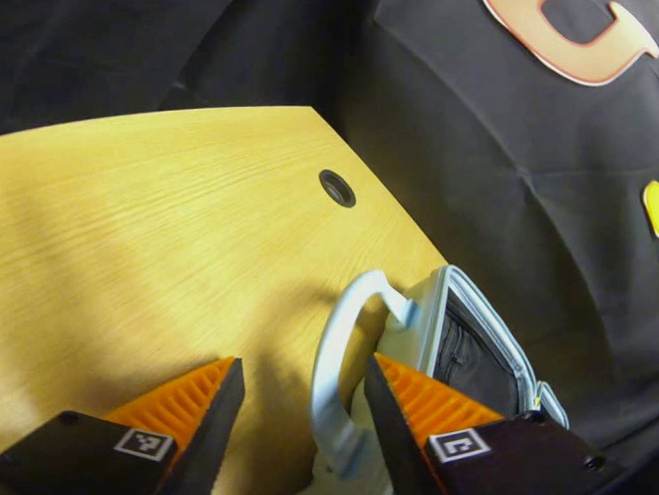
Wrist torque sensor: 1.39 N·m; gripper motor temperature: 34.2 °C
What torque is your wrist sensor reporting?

My wrist sensor is reporting a torque of 1.39 N·m.

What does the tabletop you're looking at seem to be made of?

Wood or wood laminate

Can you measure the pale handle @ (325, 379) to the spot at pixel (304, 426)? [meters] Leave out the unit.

0.06

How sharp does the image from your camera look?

It looks somewhat soft and grainy, though the main shapes are still clear.

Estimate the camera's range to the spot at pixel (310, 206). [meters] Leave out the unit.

0.25

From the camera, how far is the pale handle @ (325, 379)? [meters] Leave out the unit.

0.10

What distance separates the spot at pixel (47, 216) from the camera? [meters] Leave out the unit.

0.09

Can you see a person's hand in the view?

No, none is visible.

